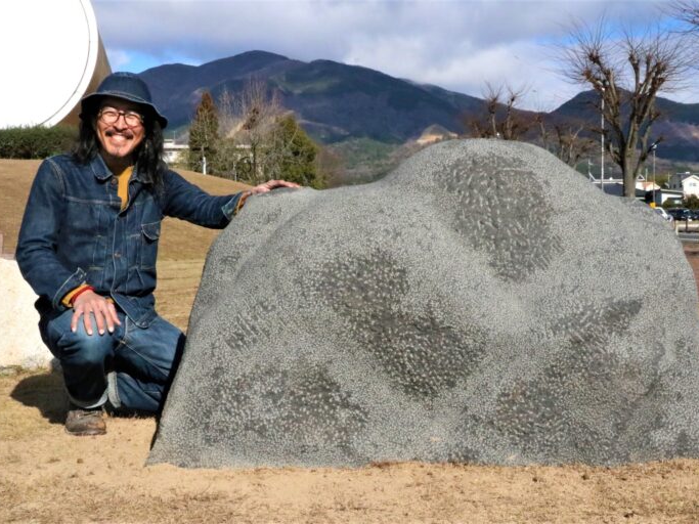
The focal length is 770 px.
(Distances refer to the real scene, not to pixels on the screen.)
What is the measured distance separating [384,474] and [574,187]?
1643 millimetres

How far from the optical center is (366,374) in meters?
3.40

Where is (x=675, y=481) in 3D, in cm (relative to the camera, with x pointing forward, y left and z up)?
(313, -134, -90)

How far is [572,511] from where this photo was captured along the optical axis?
2.84 meters

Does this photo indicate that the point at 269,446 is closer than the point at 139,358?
Yes

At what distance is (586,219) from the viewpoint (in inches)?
141

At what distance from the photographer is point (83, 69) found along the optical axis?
1062 inches

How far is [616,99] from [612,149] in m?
1.53

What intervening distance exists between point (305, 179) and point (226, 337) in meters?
39.9

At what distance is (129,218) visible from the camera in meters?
4.11

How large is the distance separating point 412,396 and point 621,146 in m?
21.7

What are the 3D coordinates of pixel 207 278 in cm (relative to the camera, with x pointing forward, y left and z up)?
(397, 73, -9)

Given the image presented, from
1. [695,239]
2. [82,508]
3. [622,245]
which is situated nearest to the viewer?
[82,508]

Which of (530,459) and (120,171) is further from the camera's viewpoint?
(120,171)

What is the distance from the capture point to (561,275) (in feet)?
11.3

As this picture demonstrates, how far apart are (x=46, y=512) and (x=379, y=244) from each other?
171 centimetres

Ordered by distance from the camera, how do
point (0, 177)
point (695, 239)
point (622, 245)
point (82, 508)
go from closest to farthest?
1. point (82, 508)
2. point (622, 245)
3. point (0, 177)
4. point (695, 239)

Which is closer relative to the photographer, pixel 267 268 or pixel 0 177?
pixel 267 268

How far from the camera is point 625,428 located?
11.0 ft

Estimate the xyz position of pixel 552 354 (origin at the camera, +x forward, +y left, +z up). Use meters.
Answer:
(3.30, -0.87, -0.40)

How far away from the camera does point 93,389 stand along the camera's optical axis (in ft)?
12.8

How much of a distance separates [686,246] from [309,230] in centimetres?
2189

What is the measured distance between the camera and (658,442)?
11.1 ft
